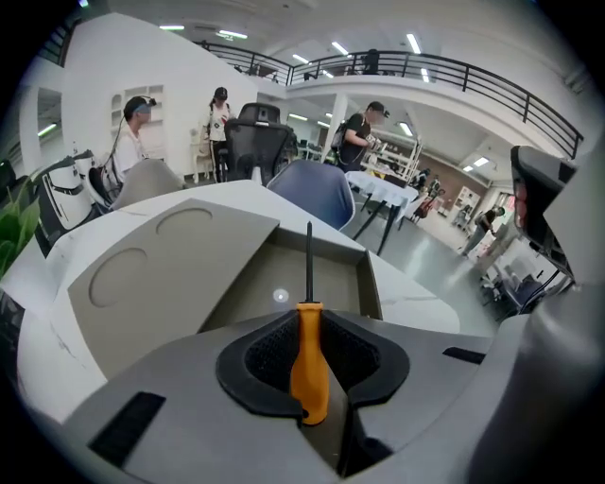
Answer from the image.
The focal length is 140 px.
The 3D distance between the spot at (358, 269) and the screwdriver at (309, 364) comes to 15.3 cm.
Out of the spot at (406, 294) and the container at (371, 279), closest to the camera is the container at (371, 279).
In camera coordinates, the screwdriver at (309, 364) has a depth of 8.5 cm.
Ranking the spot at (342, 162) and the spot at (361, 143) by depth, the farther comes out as the spot at (342, 162).
